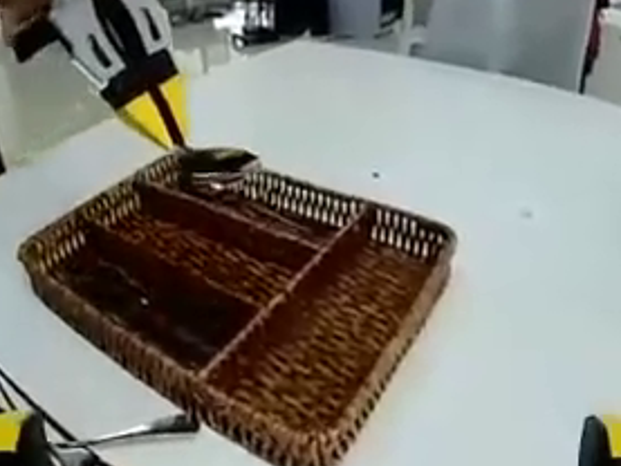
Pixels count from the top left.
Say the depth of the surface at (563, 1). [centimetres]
approximately 96cm
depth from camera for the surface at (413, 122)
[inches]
approximately 30in
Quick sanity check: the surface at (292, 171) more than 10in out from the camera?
yes
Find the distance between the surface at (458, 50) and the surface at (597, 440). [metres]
approximately 1.23m
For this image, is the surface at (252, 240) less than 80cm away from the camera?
yes
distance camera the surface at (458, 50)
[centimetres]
approximately 114cm
